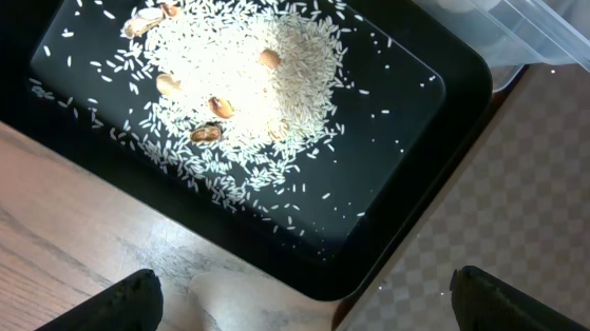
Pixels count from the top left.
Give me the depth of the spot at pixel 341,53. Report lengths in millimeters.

236 millimeters

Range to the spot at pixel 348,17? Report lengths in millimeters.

232 millimeters

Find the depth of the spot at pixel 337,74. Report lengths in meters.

0.238 meters

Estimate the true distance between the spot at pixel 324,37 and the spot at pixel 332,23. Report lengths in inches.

0.4 inches

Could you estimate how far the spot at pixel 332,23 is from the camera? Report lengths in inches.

9.1 inches

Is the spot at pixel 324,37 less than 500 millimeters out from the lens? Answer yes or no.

Yes

